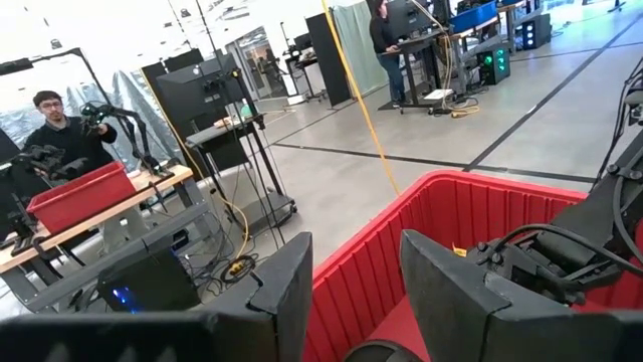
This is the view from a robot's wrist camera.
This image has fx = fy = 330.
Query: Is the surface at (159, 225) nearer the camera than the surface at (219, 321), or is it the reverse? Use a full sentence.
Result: In this photo, of the surface at (159, 225) and the surface at (219, 321), the one closer to the camera is the surface at (219, 321).
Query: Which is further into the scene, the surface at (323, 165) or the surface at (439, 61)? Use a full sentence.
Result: Comparing the surface at (439, 61) and the surface at (323, 165), the more distant object is the surface at (439, 61).
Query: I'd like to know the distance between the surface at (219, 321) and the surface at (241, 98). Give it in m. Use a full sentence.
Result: As the crow flies, the surface at (219, 321) to the surface at (241, 98) is 2.80 m.
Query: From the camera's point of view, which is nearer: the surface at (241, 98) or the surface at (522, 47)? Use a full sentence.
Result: When the surface at (241, 98) and the surface at (522, 47) are compared by distance to the camera, the closer is the surface at (241, 98).
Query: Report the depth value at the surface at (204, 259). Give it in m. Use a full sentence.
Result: The z-distance from the camera to the surface at (204, 259) is 2.63 m.
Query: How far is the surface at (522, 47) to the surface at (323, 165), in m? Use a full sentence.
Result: From the surface at (522, 47) to the surface at (323, 165) it is 4.29 m.
